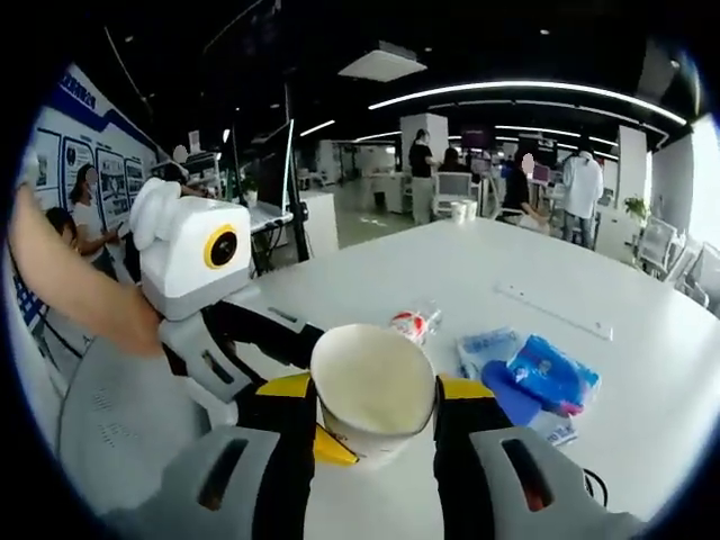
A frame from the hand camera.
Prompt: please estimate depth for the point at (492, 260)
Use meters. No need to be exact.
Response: ~0.61 meters

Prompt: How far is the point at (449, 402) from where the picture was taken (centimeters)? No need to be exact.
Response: ~8 centimeters

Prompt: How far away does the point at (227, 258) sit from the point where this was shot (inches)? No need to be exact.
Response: ~5 inches

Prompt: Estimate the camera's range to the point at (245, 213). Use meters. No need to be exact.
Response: ~0.13 meters

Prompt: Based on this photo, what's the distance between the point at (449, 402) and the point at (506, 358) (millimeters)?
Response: ~262 millimeters

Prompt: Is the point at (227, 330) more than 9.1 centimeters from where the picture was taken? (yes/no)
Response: yes

